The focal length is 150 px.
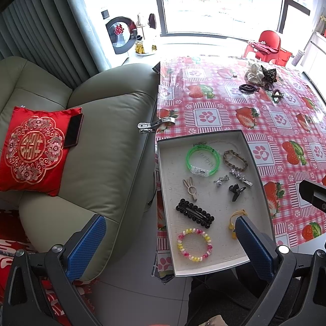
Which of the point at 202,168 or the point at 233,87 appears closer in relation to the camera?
the point at 202,168

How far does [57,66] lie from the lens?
659mm

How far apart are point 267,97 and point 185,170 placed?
418mm

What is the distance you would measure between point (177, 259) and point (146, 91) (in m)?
0.621

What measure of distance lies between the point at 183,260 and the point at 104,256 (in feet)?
0.891

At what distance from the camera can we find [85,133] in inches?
22.08

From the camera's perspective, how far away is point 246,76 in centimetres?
48.2

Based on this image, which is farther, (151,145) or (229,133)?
(151,145)

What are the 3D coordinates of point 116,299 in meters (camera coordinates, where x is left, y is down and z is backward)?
(0.294, 0.812, -0.633)

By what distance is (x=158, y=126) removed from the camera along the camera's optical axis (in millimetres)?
421

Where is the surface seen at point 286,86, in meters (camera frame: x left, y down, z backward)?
(-0.526, -0.346, -0.449)

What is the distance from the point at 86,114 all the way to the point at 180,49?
1868 mm

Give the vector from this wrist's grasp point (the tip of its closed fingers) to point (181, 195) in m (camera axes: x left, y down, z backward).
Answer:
(-0.033, 0.026, -0.189)

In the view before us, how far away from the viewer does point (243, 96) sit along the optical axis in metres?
0.432

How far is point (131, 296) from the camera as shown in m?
0.642

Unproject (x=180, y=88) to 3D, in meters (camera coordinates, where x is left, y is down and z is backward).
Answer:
(-0.056, -0.253, -0.477)

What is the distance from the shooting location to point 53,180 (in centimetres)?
49.0

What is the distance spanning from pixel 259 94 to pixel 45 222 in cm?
88.1

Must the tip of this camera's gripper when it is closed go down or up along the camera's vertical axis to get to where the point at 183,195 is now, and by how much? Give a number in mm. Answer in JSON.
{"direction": "down", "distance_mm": 26}

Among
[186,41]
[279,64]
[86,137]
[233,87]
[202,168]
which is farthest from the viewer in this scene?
[186,41]

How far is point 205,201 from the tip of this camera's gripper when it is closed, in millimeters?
198

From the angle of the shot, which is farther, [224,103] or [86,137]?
[86,137]

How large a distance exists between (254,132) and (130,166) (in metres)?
0.404

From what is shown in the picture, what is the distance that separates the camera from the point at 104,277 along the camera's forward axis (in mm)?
708

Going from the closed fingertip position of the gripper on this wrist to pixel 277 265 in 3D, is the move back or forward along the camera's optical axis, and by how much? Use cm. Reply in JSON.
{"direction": "back", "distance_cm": 7.7}

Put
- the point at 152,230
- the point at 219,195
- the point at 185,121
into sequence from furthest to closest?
the point at 152,230
the point at 185,121
the point at 219,195

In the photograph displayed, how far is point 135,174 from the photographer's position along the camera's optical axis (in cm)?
54.7
